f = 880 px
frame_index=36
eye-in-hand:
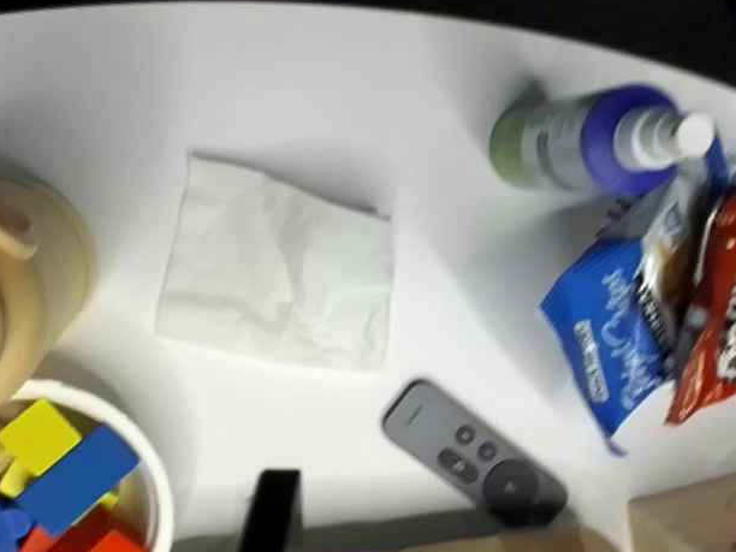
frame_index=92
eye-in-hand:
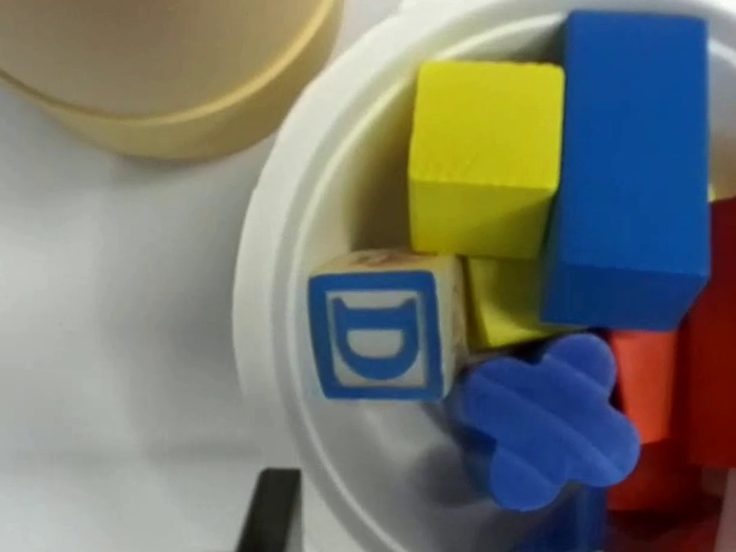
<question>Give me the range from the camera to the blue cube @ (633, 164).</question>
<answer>17.0 cm</answer>
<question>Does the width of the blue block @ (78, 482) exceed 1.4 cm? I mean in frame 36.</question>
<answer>yes</answer>
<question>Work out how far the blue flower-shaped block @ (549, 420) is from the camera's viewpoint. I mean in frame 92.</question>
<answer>18.6 cm</answer>
